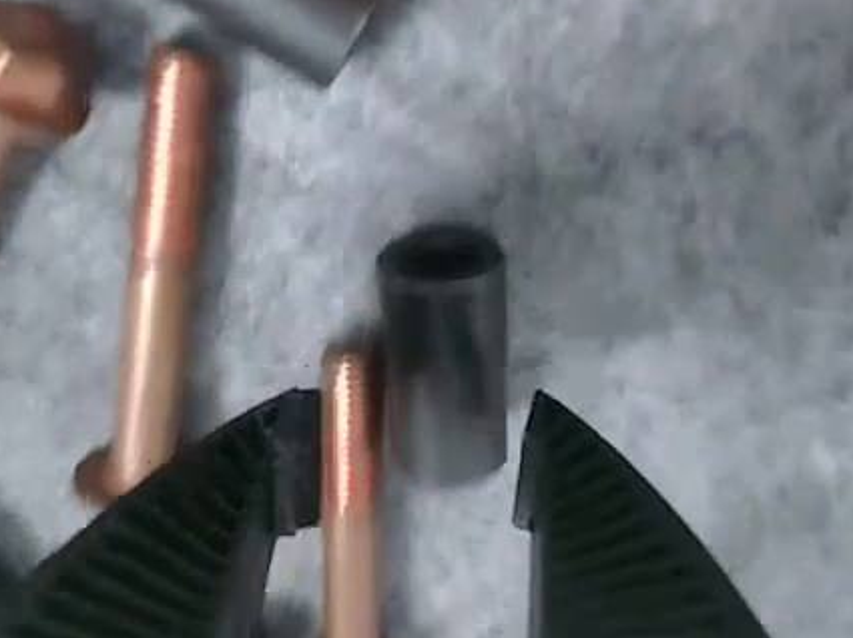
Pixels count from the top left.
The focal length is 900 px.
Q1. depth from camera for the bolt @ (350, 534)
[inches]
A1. Approx. 5.8 in.

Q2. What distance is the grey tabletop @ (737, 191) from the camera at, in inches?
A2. Approx. 5.2 in.

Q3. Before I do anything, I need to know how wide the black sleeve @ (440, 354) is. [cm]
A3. Approx. 1.7 cm.

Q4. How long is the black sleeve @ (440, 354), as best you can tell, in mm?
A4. Approx. 38 mm.

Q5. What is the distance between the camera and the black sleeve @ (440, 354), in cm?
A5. Approx. 12.4 cm.

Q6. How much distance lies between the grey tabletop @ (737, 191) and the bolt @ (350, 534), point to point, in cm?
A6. Approx. 8.0 cm.

